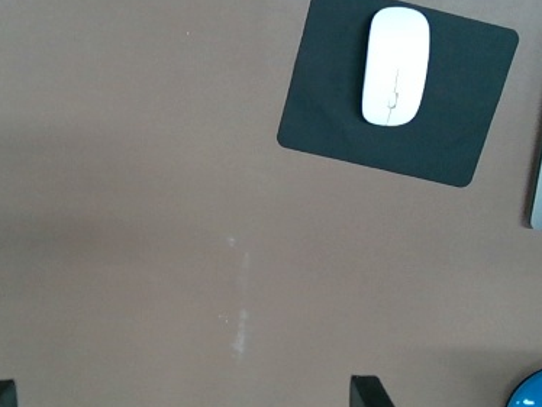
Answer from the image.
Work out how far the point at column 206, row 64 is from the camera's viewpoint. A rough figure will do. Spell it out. fifty-four centimetres
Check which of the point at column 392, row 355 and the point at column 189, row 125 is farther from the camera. the point at column 392, row 355
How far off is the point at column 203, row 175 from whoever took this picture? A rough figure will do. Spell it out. fifty-seven centimetres
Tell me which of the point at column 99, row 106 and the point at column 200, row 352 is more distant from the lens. the point at column 200, row 352
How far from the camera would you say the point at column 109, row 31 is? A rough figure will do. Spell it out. fifty-two centimetres
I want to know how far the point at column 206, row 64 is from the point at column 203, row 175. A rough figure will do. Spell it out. eleven centimetres
